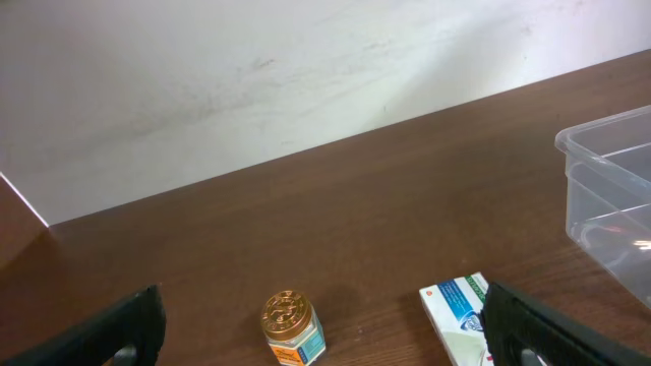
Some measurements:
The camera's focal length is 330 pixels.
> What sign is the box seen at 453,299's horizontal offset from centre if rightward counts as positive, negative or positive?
Positive
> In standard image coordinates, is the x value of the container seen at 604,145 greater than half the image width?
Yes
